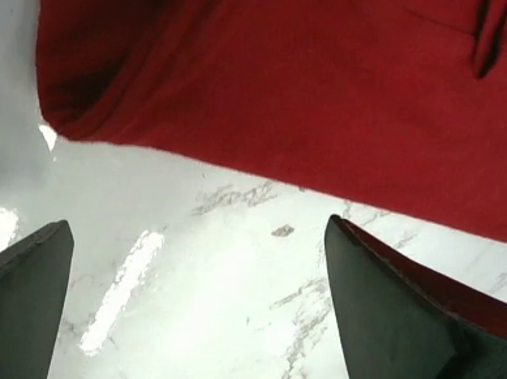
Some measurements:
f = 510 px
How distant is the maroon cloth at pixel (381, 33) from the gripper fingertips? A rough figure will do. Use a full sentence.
The maroon cloth is located 92 mm from the end effector's fingertips.
